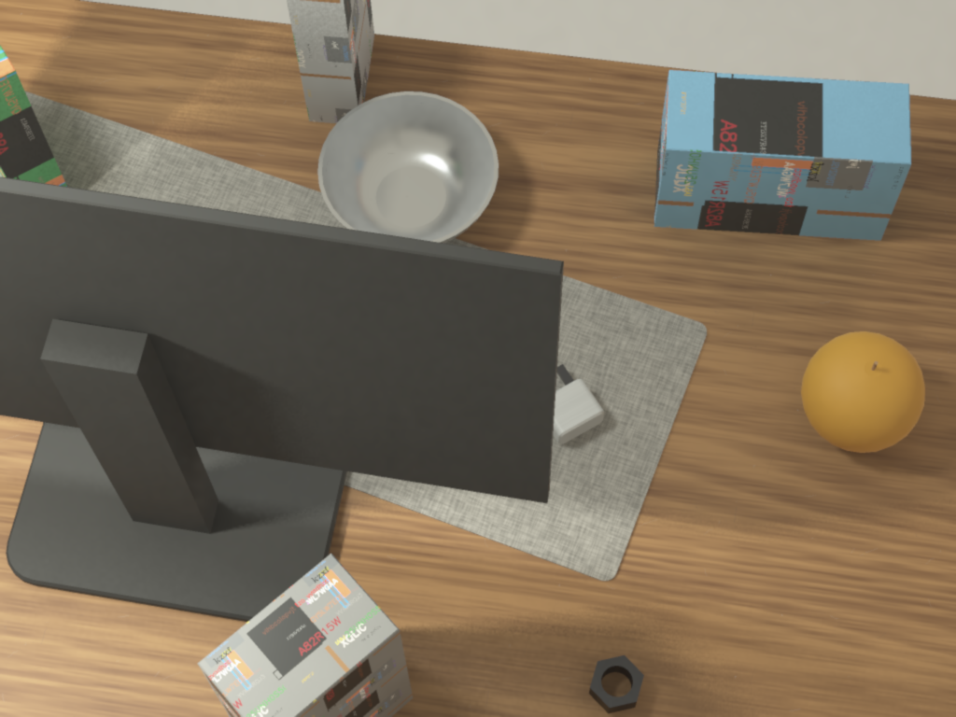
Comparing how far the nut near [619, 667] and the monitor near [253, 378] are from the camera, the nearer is the monitor.
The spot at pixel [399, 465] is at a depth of 1.12 m.
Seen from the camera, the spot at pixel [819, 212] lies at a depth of 1.30 m.
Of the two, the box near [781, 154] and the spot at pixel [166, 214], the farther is the box near [781, 154].
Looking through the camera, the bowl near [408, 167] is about 1.36 m away.
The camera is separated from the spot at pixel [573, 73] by 1.40 m.
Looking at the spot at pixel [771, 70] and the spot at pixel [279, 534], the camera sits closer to the spot at pixel [279, 534].
